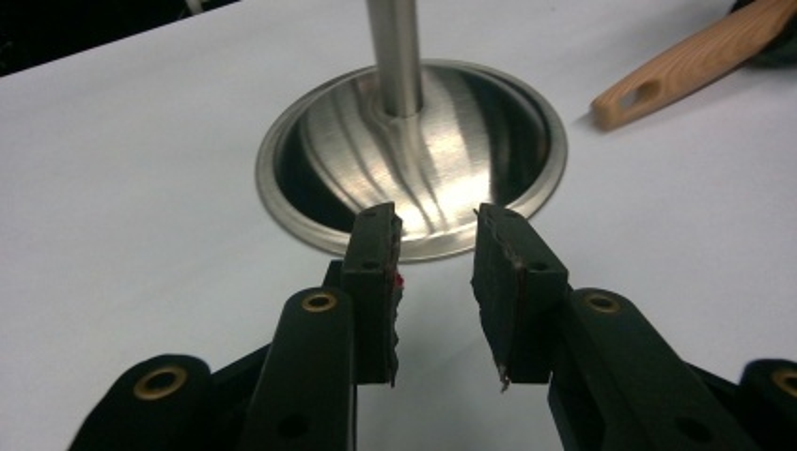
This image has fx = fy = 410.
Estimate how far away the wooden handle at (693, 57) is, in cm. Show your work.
Actual size ≈ 2.2 cm
Edge pixels: (684, 42), (708, 82)
Apparent size = sqrt((708 - 684)^2 + (82 - 42)^2) = 47 px
Distance = focal length * actual size / apparent size = 410 * 2.2 / 47 = 19.2 cm
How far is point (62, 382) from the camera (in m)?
0.136
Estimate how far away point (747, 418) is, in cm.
5.5
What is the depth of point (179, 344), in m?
0.140
